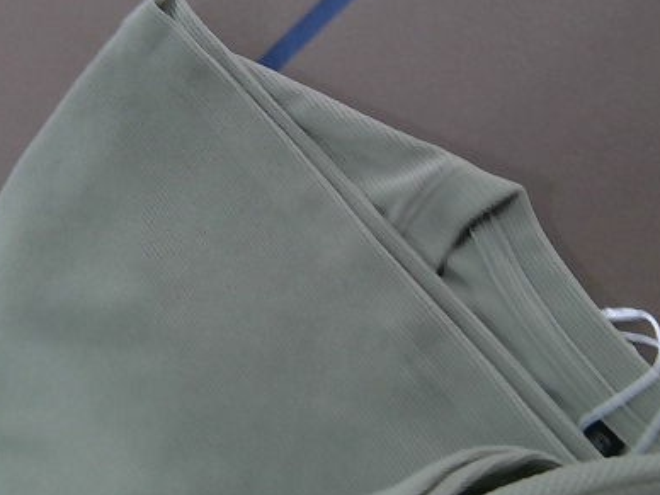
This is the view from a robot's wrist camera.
What is the direct line distance between the surface at column 92, row 256 and the surface at column 439, row 79? Roughly is fine.
roughly 7 inches
From the viewpoint of this shot, is the surface at column 523, row 284 under 20 inches away?
yes
Estimate depth: the surface at column 553, row 286. Roughly is fine.
roughly 11 inches
Estimate the camera's range to the surface at column 92, row 256. Roughly is fine.
roughly 14 inches
